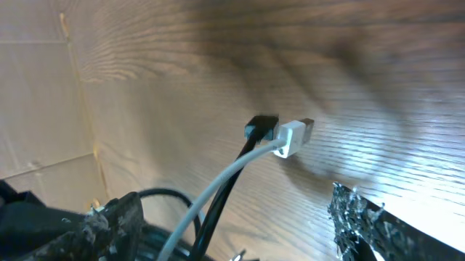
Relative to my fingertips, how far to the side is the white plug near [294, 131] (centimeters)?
right 4.3 cm

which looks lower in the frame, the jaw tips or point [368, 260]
point [368, 260]

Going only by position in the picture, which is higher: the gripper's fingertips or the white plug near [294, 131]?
the white plug near [294, 131]

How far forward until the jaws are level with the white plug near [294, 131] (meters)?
around 0.072 m

